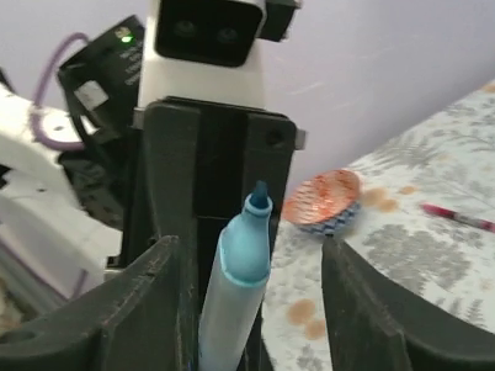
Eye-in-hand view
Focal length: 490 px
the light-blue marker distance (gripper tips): 0.7 inches
